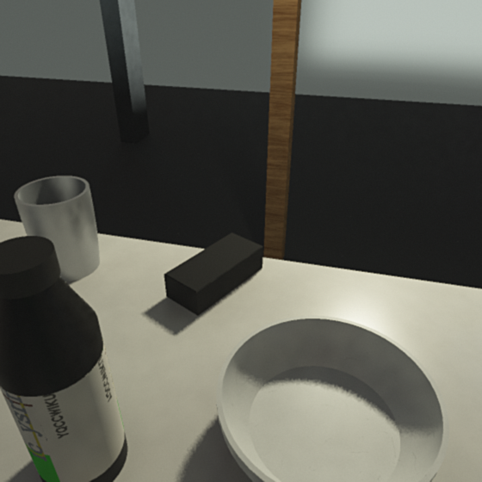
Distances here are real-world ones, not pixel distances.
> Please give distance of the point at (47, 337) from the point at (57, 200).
approximately 276 mm
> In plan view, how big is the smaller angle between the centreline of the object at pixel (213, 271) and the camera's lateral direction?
approximately 50 deg
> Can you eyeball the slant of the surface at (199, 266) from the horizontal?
approximately 0 deg
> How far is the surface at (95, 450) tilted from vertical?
approximately 0 deg
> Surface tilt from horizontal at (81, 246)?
approximately 87 deg
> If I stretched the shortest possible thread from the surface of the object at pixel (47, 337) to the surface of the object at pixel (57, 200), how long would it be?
approximately 162 mm
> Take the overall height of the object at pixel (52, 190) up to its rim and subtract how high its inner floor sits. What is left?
approximately 84 mm
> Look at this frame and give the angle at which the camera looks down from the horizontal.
approximately 32 deg
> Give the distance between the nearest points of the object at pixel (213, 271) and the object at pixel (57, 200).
approximately 86 mm
